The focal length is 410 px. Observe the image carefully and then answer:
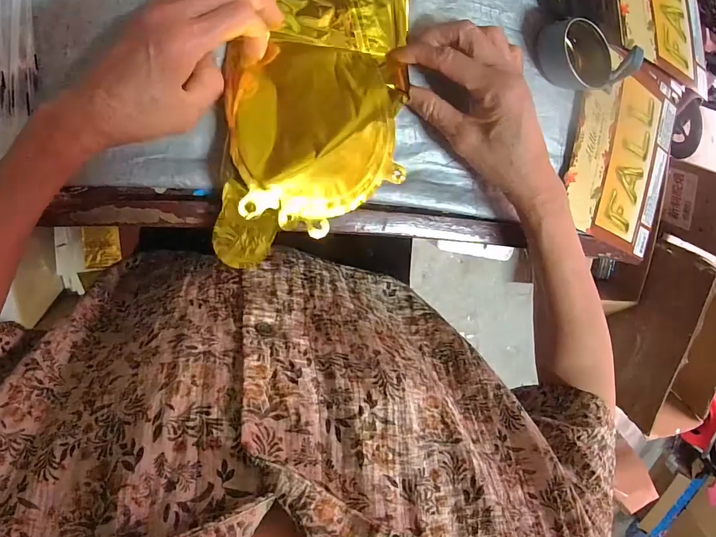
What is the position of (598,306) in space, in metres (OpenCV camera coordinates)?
(0.213, 0.028, 0.309)

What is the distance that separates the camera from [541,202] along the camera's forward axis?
27.9 centimetres

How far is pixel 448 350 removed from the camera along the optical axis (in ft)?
1.046

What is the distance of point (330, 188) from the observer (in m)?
0.278

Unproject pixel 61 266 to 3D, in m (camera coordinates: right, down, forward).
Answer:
(-0.727, -0.015, 0.818)

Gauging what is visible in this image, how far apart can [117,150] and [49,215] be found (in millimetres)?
77

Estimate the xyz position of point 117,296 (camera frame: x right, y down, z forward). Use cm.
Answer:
(-19.7, 2.2, 29.3)

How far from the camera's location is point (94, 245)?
2.690ft

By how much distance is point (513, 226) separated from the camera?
349 millimetres

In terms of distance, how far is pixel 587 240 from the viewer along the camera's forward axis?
0.375 meters

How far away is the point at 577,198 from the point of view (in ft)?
1.178

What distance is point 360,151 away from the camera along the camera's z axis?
28.2 cm

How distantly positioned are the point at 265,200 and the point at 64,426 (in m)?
0.187

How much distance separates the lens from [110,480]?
14.3cm
